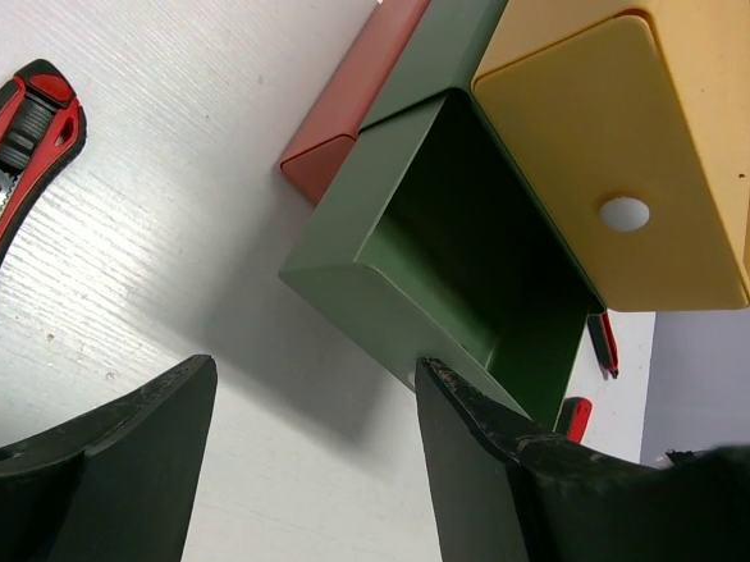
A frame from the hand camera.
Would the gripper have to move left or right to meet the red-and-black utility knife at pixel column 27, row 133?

left

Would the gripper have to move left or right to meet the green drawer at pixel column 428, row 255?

right

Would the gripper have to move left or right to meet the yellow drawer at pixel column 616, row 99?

right

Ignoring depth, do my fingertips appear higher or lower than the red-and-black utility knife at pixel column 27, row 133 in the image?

lower

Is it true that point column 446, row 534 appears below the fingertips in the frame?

yes

